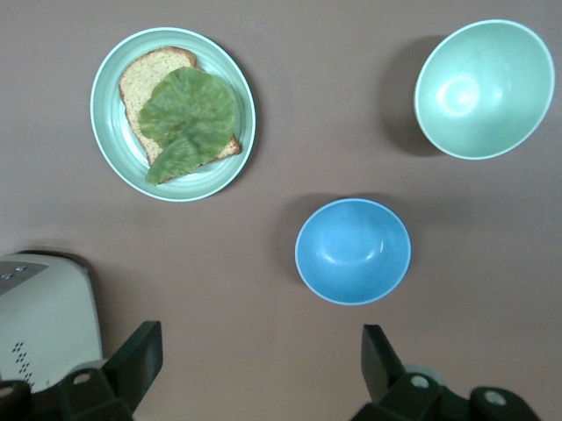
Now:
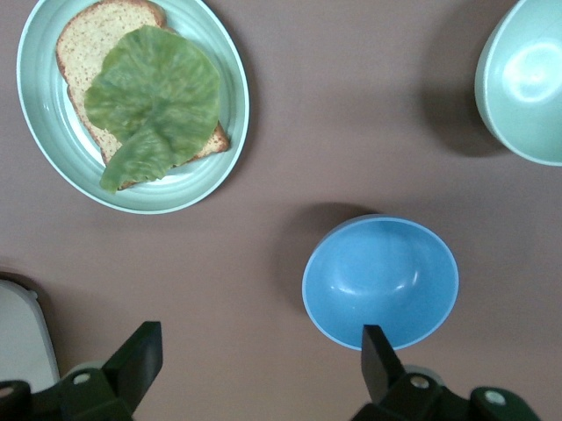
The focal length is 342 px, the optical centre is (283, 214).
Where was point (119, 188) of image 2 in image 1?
[159, 181]
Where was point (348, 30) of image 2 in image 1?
[325, 67]
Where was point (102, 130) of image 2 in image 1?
[148, 139]
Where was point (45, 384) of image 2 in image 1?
[92, 342]
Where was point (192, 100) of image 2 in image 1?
[215, 117]
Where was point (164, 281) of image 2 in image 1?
[188, 258]
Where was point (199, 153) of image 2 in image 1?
[219, 155]
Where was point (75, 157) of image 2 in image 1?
[126, 160]
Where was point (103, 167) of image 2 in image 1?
[146, 167]
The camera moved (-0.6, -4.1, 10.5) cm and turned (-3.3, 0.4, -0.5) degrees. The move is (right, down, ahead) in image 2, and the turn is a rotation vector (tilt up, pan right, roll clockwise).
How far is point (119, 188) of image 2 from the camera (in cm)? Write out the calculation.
Same point in image 1: (159, 181)
Lens distortion: small
With the camera's turn undone = (159, 181) rotated by (3.3, -0.4, 0.5) degrees = (156, 160)
Parallax in x = 156 - 119 = 37 px
Pixels from centre = 156 - 283 = -127 px
Depth = (focal length * move right - pixels from centre * move ahead) / parallax = (342 * (-0.6) - (-127) * 10.5) / 37 = (-205.2 - (-1333.5)) / 37 = 1128.3 / 37 = 30.5 cm
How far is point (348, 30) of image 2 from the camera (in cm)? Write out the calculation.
Same point in image 1: (325, 67)
Lens distortion: small
With the camera's turn undone = (325, 67) rotated by (3.3, -0.4, 0.5) degrees = (325, 44)
Parallax in x = 325 - 348 = -23 px
Pixels from centre = 325 - 283 = 42 px
Depth = (focal length * move right - pixels from centre * move ahead) / parallax = (342 * (-0.6) - 42 * 10.5) / (-23) = (-205.2 - 441) / (-23) = -646.2 / (-23) = 28.1 cm
